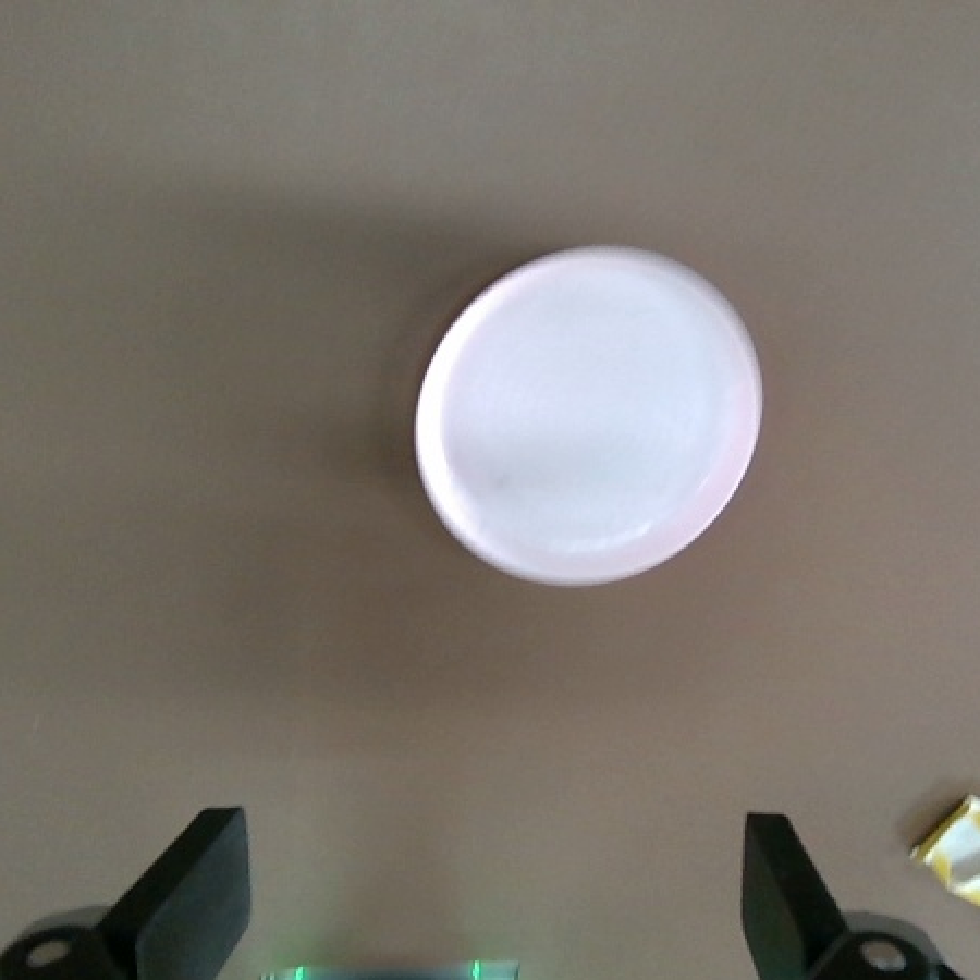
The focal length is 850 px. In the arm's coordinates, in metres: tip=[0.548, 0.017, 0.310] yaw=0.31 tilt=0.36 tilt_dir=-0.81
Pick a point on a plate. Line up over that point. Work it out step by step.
Plate: at (591, 397)
Spot straight below the gripper: (436, 399)
Offset right in the picture ≈ 0.084 m
Offset up in the picture ≈ -0.008 m
Picture right, in the arm's axes = (cos(yaw), sin(yaw)) = (cos(0.31), sin(0.31)) = (0.952, 0.305)
Picture up, in the arm's axes = (-sin(yaw), cos(yaw)) = (-0.305, 0.952)
Move = offset right × picture right + offset up × picture up = 0.084 × (0.952, 0.305) + (-0.008) × (-0.305, 0.952) = (0.082, 0.018) m
New position = tip + move = (0.548, 0.017) + (0.082, 0.018) = (0.630, 0.035) m
Length of the move = √(0.082² + 0.018²) = 0.084 m
Lined up already (within 0.02 m)? 0.084 ≥ 0.02, so no
